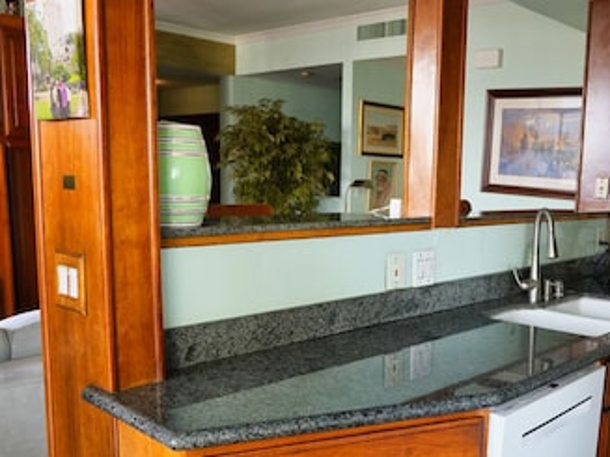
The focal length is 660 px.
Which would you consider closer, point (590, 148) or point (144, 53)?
point (144, 53)

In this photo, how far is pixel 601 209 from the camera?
10.7 ft

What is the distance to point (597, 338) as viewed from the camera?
1.88 m

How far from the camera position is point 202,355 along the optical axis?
1642mm

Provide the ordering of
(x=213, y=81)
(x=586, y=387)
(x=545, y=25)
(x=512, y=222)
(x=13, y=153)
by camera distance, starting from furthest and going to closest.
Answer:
1. (x=213, y=81)
2. (x=13, y=153)
3. (x=545, y=25)
4. (x=512, y=222)
5. (x=586, y=387)

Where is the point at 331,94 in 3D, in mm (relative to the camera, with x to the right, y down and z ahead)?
(333, -1541, 7796)

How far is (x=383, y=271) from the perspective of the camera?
206 centimetres

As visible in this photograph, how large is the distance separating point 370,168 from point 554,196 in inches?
85.2

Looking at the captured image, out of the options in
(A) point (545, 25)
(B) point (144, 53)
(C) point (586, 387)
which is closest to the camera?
(B) point (144, 53)

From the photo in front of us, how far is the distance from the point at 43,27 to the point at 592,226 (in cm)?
259

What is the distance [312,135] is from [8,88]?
2248 millimetres

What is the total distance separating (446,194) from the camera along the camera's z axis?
2.20 m

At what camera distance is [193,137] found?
1590 millimetres

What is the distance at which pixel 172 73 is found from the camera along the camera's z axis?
7289mm

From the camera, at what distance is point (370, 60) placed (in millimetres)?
5839

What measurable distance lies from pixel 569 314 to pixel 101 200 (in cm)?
195

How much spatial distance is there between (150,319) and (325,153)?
4.39 meters

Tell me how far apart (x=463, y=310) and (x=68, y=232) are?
1.34 m

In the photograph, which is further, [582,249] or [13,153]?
[13,153]

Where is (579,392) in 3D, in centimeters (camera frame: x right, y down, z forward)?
(76, 45, 170)

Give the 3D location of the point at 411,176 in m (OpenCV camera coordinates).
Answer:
(0.36, -0.18, 2.22)

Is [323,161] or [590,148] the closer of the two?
[590,148]

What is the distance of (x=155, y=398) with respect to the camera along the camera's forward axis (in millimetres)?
1410
